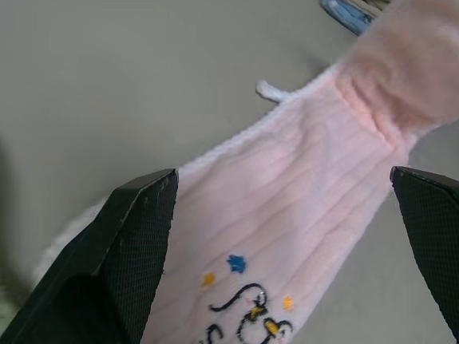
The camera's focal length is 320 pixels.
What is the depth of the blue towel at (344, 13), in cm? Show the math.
True size ≈ 2.7 cm
Edges: (339, 21), (350, 5)
Size in the image = √((350 - 339)² + (21 - 5)²) = 19 px
Depth = focal length · true size / size in the image = 320 · 2.7 / 19 = 45.5 cm
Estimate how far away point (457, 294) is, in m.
0.071
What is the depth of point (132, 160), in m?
0.215
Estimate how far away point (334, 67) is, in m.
0.353
